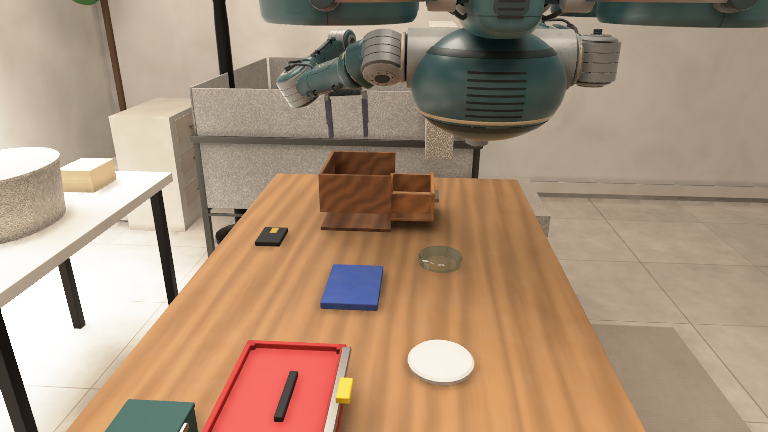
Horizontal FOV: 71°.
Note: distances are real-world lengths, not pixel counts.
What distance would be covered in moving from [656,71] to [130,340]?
3425mm

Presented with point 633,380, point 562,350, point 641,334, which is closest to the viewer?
point 562,350

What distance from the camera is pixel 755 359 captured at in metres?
2.15

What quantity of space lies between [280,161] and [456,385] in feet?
5.86

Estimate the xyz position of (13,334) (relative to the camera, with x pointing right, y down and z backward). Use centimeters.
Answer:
(-157.0, 50.2, -227.9)

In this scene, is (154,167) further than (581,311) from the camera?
Yes

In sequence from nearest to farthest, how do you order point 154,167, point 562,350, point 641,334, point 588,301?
1. point 562,350
2. point 641,334
3. point 588,301
4. point 154,167

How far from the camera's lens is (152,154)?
3098 mm

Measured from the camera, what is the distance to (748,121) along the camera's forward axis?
3580 mm

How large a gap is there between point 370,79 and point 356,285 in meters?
0.41

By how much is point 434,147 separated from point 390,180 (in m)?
0.69

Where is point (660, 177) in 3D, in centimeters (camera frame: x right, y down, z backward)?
(193.6, -27.0, -376.3)

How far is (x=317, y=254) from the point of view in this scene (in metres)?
1.25

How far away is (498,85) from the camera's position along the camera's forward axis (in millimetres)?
887

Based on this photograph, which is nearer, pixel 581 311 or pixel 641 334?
pixel 581 311

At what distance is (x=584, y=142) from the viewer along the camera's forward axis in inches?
145.90

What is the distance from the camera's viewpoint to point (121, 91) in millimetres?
3264

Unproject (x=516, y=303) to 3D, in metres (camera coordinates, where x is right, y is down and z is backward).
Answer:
(0.259, 0.171, -1.053)

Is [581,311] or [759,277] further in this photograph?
[759,277]

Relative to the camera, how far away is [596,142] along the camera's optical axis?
3.70 metres

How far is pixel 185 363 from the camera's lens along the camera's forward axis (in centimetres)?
87.6

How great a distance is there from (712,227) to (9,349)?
11.910ft

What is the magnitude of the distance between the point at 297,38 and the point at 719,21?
3.20 meters
